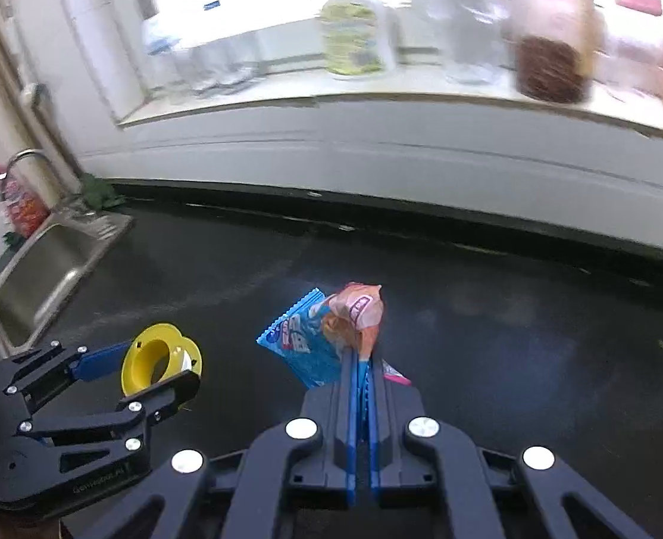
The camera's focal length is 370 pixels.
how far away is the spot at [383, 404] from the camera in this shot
The spot at [383, 404] sits about 90 mm away.
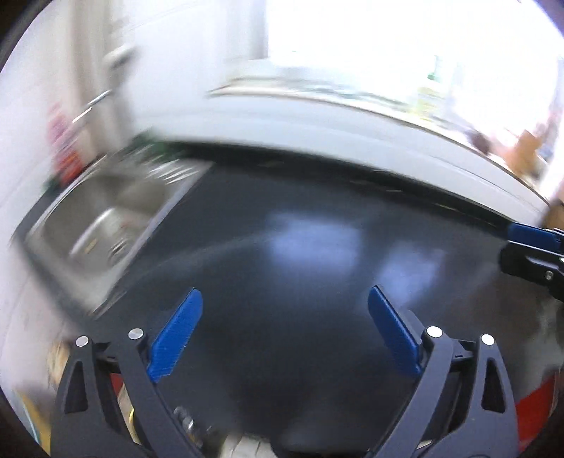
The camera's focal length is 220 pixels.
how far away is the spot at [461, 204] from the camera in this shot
The spot at [461, 204] sits about 415 mm away.
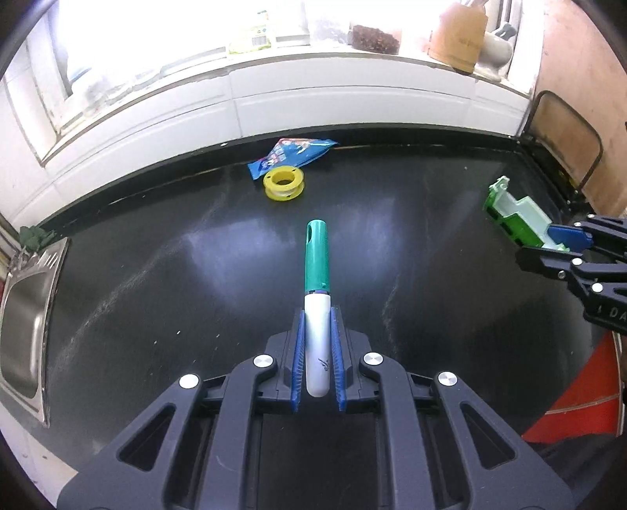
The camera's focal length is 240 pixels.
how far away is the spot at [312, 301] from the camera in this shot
The spot at [312, 301] sits about 121 mm away.
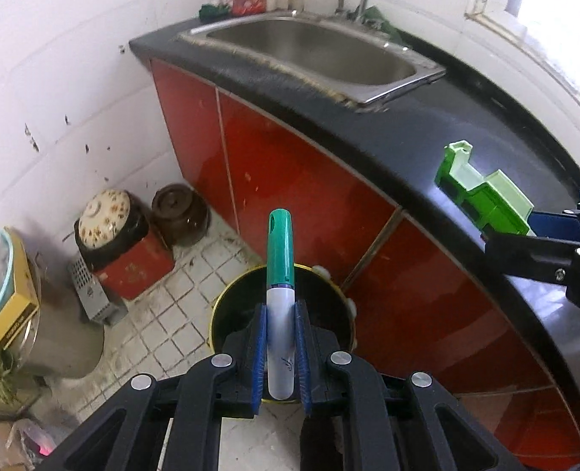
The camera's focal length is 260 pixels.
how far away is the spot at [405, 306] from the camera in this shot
The spot at [405, 306] sits about 391 mm away.
